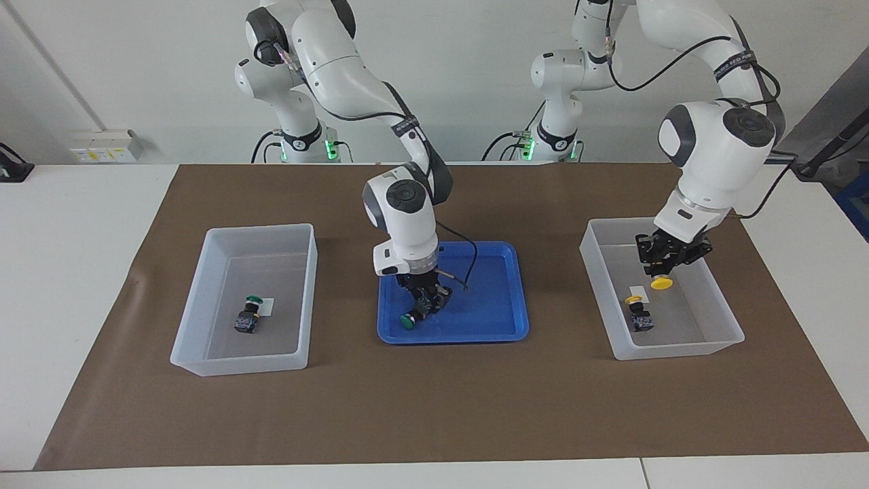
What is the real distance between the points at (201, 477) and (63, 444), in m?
0.276
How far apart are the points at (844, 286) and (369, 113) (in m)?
1.224
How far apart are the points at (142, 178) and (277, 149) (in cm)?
38.1
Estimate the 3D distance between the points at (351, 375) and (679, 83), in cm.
180.8
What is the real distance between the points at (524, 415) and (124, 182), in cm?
122.4
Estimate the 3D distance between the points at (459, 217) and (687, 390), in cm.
64.9
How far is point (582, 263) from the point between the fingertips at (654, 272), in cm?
20.4
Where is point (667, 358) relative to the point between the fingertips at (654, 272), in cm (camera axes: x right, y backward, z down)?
5.8, -5.4, 19.3
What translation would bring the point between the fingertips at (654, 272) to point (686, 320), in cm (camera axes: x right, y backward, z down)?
13.5, -11.3, 11.9
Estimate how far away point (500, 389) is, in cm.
86.1
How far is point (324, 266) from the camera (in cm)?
102.7
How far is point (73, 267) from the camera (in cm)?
100.6
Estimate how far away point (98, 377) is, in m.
0.855
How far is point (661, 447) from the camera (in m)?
0.803
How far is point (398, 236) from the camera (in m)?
0.736
